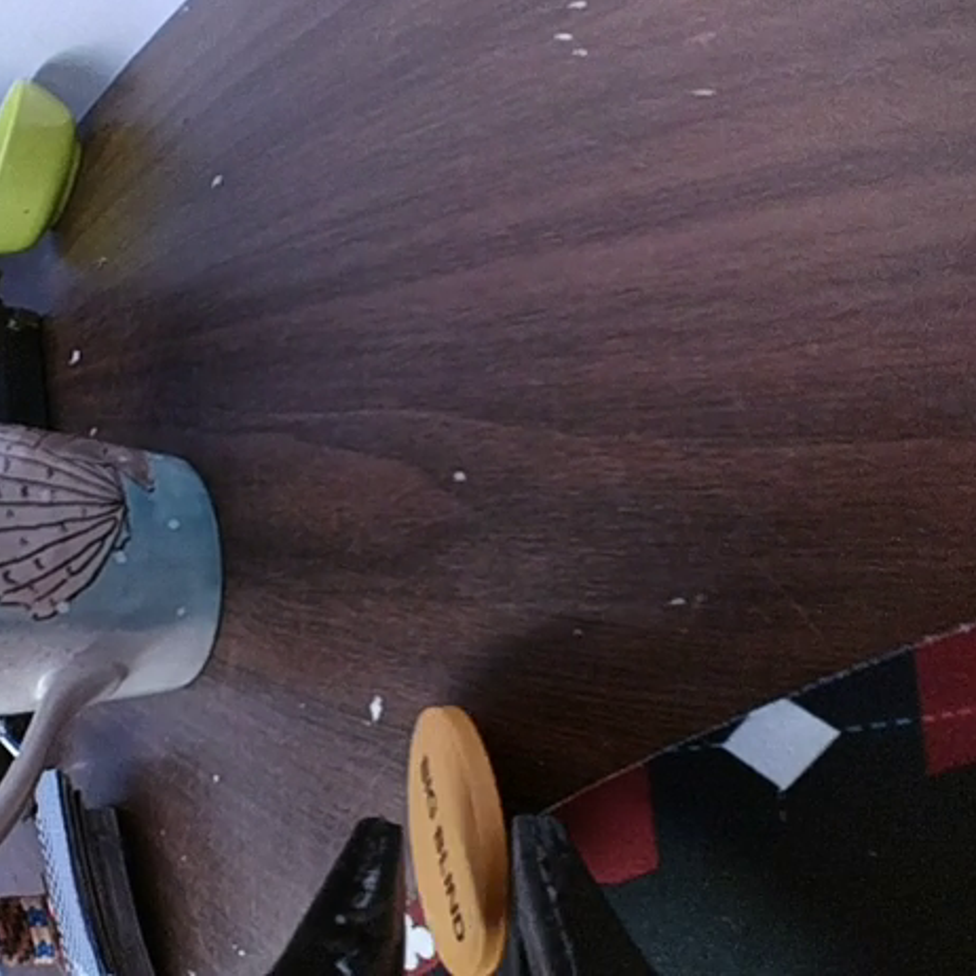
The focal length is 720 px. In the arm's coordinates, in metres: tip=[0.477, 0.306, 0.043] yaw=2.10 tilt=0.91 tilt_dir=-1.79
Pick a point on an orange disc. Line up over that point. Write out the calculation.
Orange disc: pixel (457, 827)
Spot straight below the gripper: (490, 834)
Offset right in the image ≈ -0.007 m
Offset up in the image ≈ 0.000 m
Image right, in the arm's axes = (cos(yaw), sin(yaw)) = (cos(2.10), sin(2.10)) = (-0.505, 0.863)
Image up, in the arm's axes = (-sin(yaw), cos(yaw)) = (-0.863, -0.505)
Move = offset right × image right + offset up × image up = -0.007 × (-0.505, 0.863) + 0.000 × (-0.863, -0.505) = (0.004, -0.006) m
Goal = tip + move = (0.477, 0.306) + (0.004, -0.006) = (0.481, 0.300) m
Distance to move = √(0.004² + (-0.006)²) = 0.007 m
Lined up to begin with (within 0.02 m)? 0.007 < 0.02, so yes
